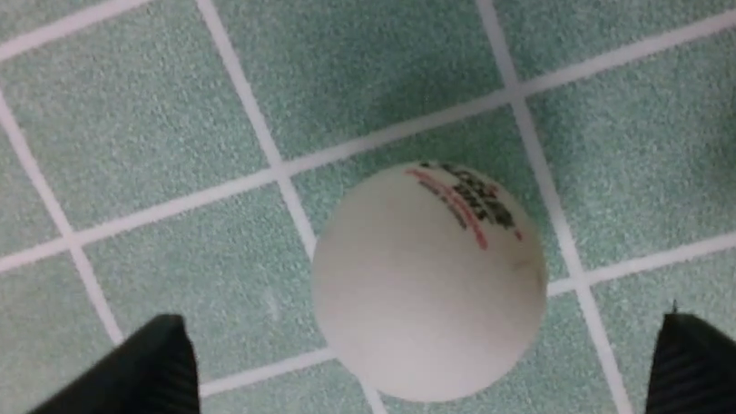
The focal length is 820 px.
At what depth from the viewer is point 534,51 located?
0.466 ft

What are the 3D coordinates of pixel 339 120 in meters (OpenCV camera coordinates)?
(-0.005, -0.016, 0.153)

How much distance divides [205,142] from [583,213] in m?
0.073

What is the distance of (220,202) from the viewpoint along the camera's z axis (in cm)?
16.3

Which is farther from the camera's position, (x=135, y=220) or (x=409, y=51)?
(x=135, y=220)

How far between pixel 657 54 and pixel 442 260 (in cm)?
5.5

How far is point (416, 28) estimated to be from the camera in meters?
0.144

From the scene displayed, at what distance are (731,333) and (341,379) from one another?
7.8cm

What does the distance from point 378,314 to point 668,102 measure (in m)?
0.064

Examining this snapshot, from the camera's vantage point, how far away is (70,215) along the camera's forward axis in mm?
170

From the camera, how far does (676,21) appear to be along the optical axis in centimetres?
13.6

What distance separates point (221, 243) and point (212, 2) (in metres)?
0.048

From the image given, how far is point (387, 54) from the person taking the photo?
0.481 feet

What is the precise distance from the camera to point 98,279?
0.571ft

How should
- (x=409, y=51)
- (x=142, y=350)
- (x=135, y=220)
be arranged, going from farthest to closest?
(x=135, y=220)
(x=409, y=51)
(x=142, y=350)

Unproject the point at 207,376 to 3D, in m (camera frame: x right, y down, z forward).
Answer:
(-0.034, 0.036, 0.178)

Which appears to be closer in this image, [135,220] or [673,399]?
[673,399]

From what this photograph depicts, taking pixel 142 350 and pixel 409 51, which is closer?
pixel 142 350

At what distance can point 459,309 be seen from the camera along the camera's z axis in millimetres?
123

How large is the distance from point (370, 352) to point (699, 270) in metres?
0.066

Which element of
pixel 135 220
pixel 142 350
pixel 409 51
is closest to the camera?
pixel 142 350

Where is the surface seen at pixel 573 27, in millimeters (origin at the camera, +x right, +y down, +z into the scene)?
(36, -31, 139)

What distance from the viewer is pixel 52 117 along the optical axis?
0.532 feet
